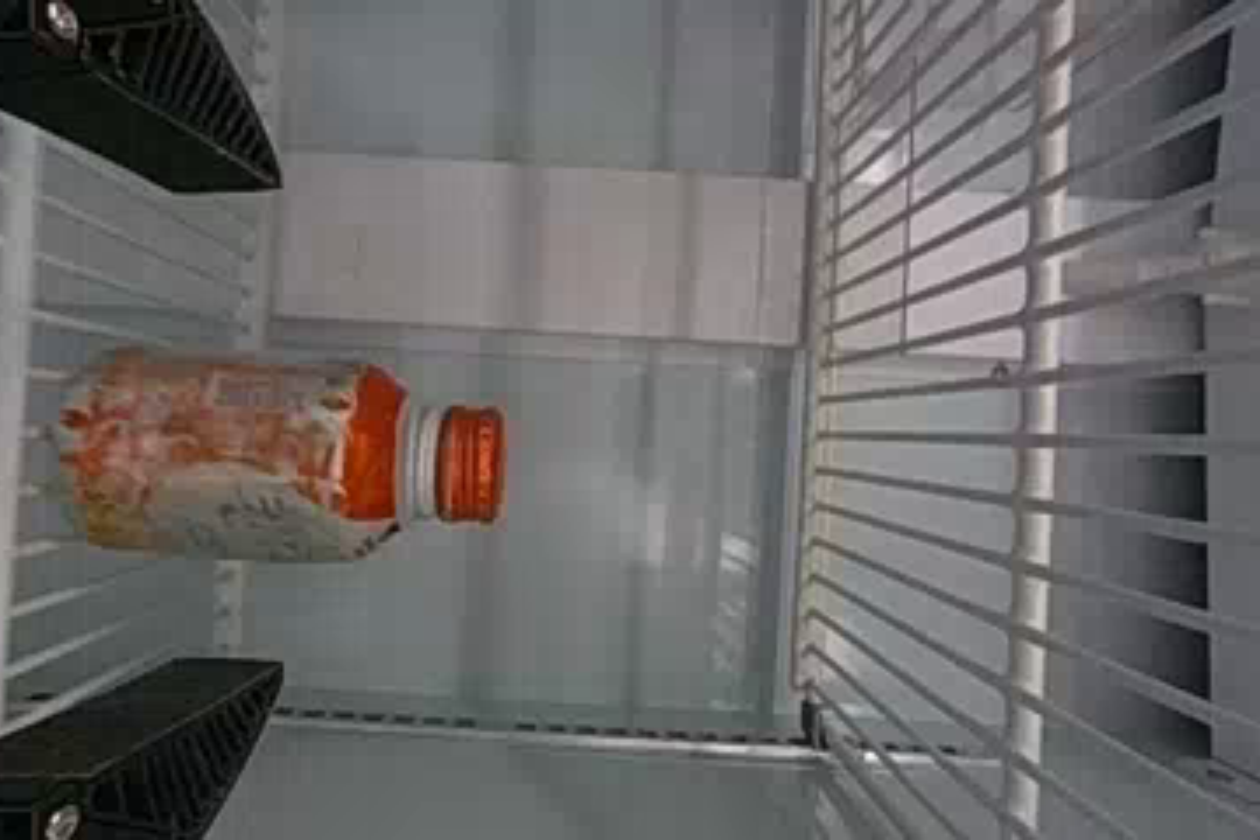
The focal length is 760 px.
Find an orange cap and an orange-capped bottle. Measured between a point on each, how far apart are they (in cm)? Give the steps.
Orange cap: pixel (470, 453), depth ≈ 23.3 cm
Orange-capped bottle: pixel (232, 460), depth ≈ 21.7 cm
Difference in the image plane ≈ 6.6 cm
Depth difference = 23.3 − 21.7 = 1.6 cm
Total distance = √(difference in the image plane² + depth difference²) = √(6.6² + 1.6²) = 6.8 cm
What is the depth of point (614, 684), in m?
0.395
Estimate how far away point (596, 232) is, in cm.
37.6
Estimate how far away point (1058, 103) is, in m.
0.205
